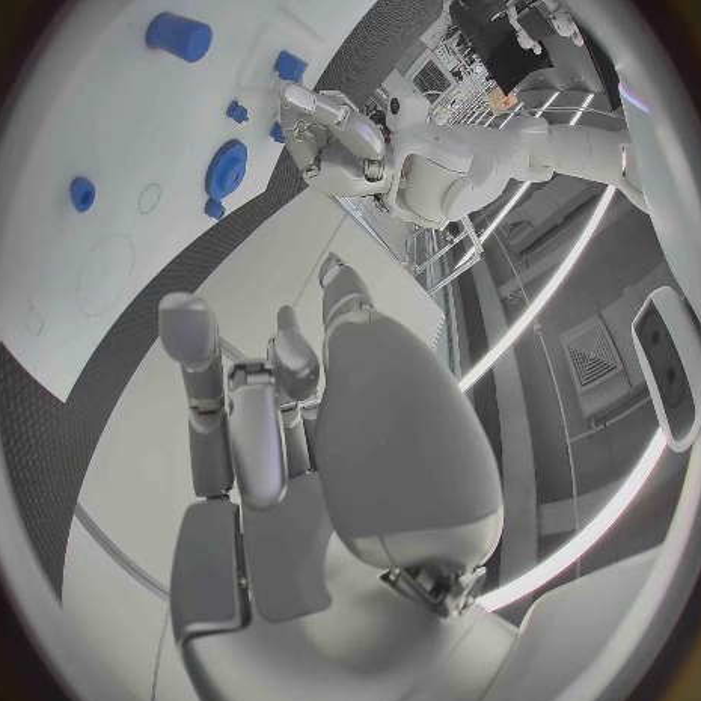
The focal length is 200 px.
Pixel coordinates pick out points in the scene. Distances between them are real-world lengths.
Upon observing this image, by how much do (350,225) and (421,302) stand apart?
2.303 ft

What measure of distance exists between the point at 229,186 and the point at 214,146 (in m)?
0.05

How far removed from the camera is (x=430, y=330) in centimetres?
158.1

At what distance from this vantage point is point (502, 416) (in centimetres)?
212.9

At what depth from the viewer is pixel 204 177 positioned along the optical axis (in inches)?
6.07

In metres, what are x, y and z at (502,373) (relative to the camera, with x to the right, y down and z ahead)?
(2.027, 0.244, 2.288)

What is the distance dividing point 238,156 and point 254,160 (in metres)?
0.07

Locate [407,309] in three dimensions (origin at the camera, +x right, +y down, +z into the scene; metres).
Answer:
(0.436, -0.247, 1.512)

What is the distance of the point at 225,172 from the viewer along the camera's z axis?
16.7cm

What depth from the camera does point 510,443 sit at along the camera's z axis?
6.275 feet

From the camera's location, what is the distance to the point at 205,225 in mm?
216

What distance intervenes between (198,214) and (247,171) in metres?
0.10

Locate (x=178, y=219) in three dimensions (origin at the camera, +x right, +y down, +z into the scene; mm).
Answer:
(-184, -113, 155)

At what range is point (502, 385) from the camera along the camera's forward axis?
2256mm

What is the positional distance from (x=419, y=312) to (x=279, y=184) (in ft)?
4.40

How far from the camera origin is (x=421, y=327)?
61.04 inches

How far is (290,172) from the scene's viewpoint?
0.39 metres
